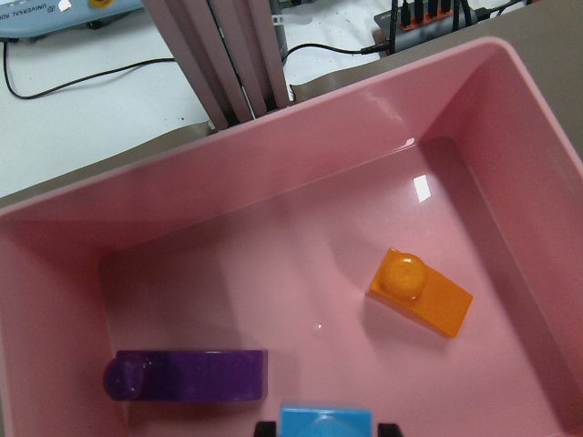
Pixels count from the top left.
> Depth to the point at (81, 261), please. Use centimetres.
31.9
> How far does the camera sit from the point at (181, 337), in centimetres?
31.4
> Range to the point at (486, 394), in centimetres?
28.0
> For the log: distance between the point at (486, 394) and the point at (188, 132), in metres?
0.302
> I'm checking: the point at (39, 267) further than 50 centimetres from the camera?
No.
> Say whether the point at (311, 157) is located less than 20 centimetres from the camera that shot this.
No.
